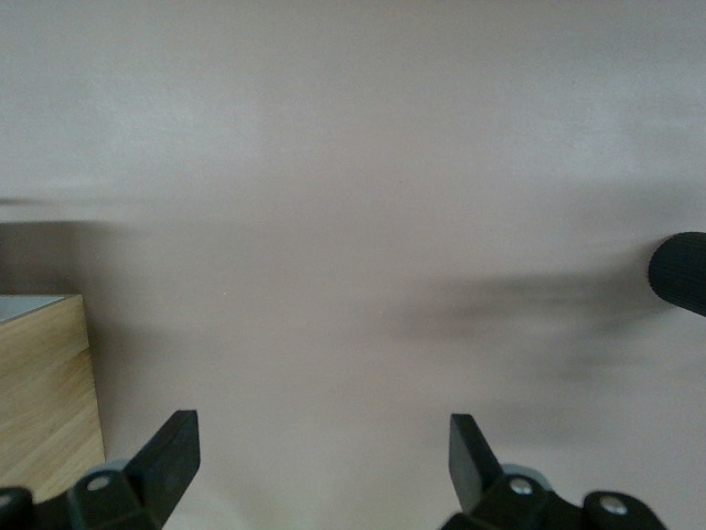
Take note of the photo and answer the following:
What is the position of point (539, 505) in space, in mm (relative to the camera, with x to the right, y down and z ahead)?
(43, 56, 99)

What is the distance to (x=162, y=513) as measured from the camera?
0.401 feet

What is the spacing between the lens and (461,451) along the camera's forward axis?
0.426 feet

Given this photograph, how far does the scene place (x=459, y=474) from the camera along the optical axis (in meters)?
0.14

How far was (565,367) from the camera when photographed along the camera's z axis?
56.6 centimetres

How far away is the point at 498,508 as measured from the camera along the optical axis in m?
0.10

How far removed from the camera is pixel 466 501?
4.97 inches

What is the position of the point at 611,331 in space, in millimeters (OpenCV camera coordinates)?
(332, 85, 550)

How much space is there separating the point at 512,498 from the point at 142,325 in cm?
57.3

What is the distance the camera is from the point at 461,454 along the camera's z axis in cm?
13.0

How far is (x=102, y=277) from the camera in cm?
55.9

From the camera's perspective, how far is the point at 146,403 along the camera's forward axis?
1.961 feet

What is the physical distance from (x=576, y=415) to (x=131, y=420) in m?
0.62

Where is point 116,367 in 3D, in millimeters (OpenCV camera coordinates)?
(-332, 139, 587)

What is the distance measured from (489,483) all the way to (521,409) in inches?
20.72
